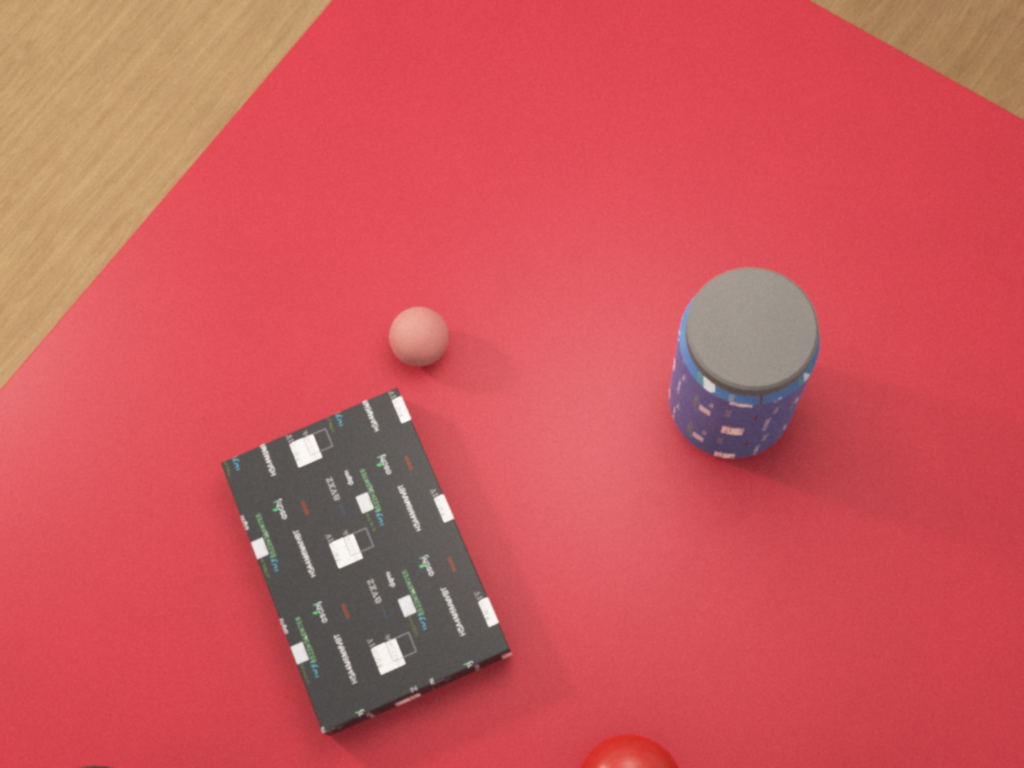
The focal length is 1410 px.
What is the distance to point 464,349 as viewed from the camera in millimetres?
1035

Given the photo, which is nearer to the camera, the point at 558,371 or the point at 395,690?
the point at 395,690

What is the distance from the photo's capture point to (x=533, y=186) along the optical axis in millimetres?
1074

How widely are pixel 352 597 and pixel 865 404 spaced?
386 mm

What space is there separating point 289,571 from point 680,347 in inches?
12.11

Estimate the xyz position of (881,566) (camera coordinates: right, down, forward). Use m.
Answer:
(0.254, 0.125, 0.968)

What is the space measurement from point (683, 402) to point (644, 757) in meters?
0.232

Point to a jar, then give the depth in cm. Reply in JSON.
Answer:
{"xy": [742, 361], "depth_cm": 86.1}

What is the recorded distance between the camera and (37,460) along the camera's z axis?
3.368 ft

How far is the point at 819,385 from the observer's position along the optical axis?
1.012 meters

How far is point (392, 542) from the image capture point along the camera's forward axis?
96.3cm

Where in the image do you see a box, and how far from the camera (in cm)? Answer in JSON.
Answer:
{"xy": [364, 562], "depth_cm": 96.0}

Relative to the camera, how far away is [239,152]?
3.599ft

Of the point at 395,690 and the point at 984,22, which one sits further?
the point at 984,22

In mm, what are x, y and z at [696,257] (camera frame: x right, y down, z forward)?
(137, -94, 1048)

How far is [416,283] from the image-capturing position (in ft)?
3.458

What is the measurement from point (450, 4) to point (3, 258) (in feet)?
4.045

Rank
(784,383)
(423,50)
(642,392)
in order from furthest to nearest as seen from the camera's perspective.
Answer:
1. (423,50)
2. (642,392)
3. (784,383)

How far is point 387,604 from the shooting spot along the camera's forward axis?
0.950 m
